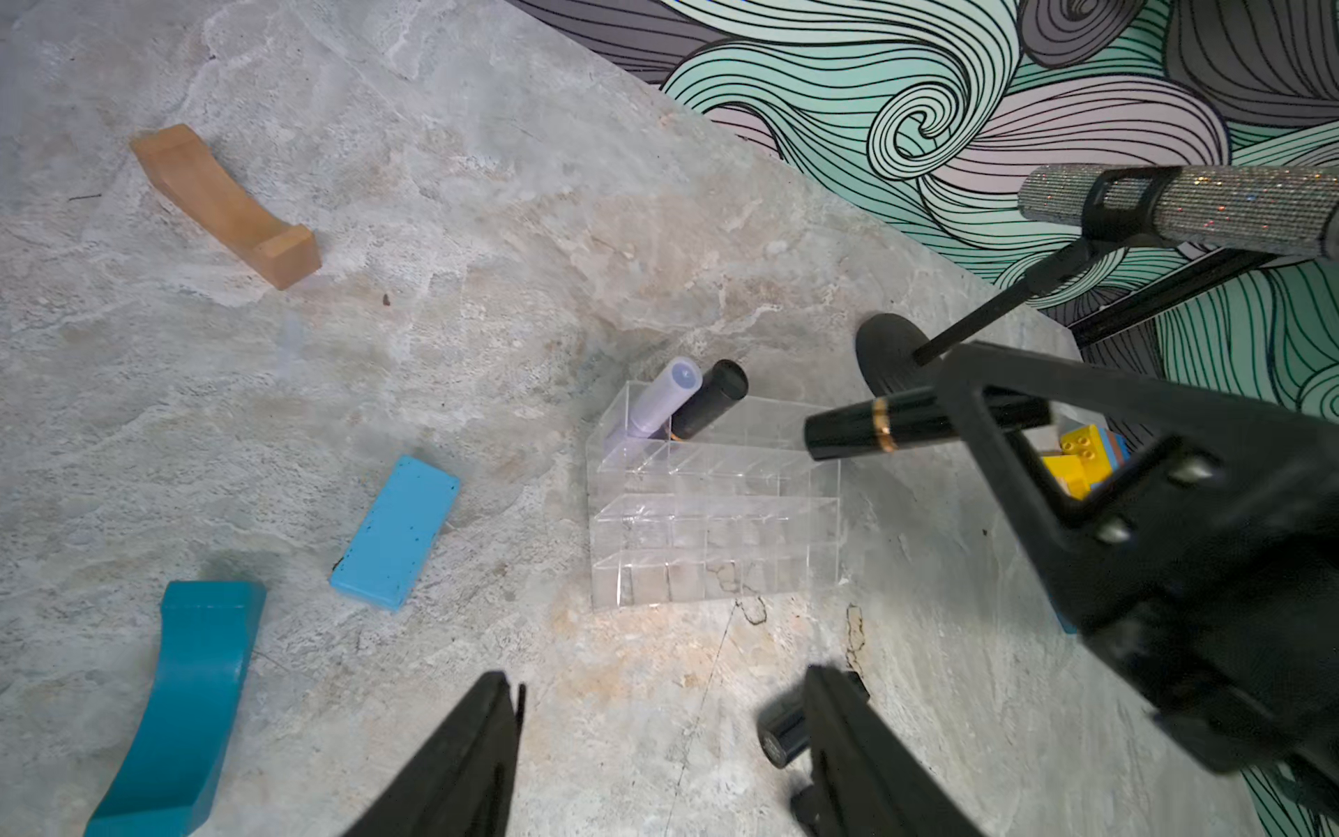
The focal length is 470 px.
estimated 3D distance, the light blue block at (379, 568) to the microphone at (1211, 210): 18 inches.
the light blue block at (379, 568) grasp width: 1 inch.
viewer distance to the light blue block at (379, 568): 8 inches.
